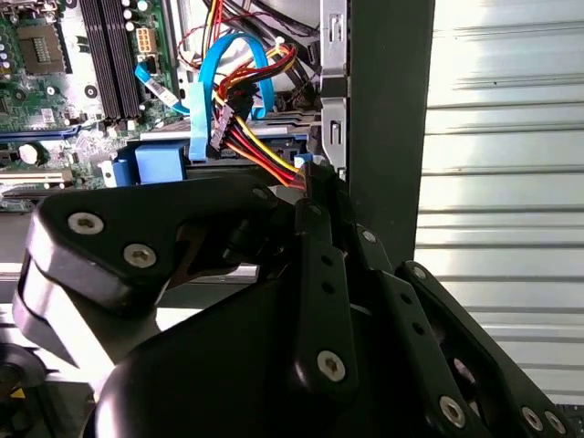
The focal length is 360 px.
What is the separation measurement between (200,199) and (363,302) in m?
0.054

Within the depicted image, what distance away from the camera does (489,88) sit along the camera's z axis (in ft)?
1.035

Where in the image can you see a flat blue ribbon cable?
[200,99]

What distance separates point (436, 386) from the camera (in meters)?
0.070

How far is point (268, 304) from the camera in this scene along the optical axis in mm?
83

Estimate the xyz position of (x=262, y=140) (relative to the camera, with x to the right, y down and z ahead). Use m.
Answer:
(-0.016, -0.044, 0.206)

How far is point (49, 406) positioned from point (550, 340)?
200.8 centimetres

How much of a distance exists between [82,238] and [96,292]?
11 mm

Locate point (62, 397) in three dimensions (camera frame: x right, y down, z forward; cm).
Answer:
(-109.2, 86.2, 170.7)

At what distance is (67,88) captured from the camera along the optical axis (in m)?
0.336

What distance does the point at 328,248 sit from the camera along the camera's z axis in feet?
0.331

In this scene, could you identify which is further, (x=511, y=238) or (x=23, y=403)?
(x=23, y=403)

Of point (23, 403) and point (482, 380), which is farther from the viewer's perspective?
point (23, 403)

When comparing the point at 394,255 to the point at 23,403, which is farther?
the point at 23,403

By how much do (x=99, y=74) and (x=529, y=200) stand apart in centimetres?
42.1

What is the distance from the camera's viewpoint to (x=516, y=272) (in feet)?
1.245

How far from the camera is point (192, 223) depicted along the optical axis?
9.1 cm

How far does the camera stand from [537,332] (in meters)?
0.404
